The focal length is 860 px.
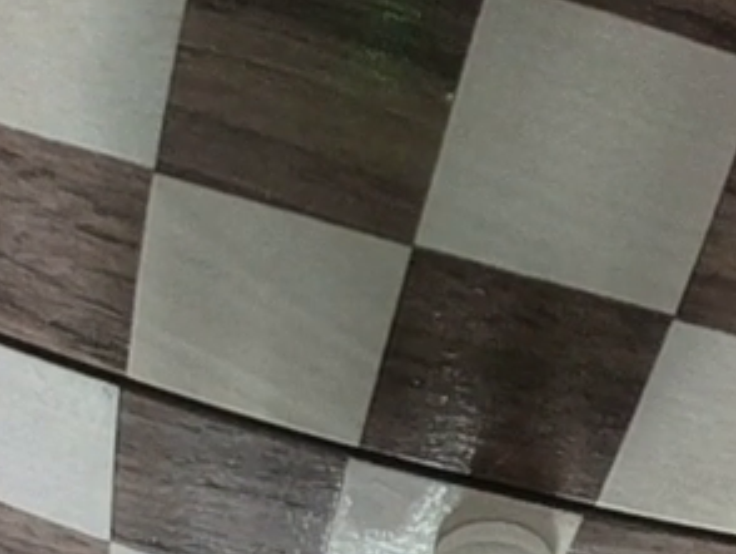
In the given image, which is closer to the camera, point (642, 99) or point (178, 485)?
point (642, 99)

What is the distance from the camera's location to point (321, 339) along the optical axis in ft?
0.331

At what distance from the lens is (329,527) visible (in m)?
0.112

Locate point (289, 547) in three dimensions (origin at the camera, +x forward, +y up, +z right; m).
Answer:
(0.114, -0.037, -0.011)

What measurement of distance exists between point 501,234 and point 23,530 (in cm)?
8.5

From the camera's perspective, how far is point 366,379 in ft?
0.335

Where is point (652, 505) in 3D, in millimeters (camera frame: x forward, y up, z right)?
(104, -30, 36)

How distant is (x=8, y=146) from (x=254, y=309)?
3.6 cm

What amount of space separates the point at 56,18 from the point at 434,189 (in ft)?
0.155

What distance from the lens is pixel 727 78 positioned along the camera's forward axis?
0.083 m

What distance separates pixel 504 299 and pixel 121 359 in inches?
1.91

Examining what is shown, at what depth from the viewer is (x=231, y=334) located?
10.2 centimetres

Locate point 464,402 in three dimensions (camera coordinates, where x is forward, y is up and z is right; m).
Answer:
(0.101, -0.015, 0.011)

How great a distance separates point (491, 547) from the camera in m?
0.104

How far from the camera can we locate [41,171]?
0.322ft

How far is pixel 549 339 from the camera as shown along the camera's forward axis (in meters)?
0.097

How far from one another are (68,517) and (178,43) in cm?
7.1

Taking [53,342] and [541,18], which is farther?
[53,342]

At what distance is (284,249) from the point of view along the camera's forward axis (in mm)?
97

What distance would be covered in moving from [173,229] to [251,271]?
0.034ft

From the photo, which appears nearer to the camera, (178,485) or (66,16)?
(66,16)
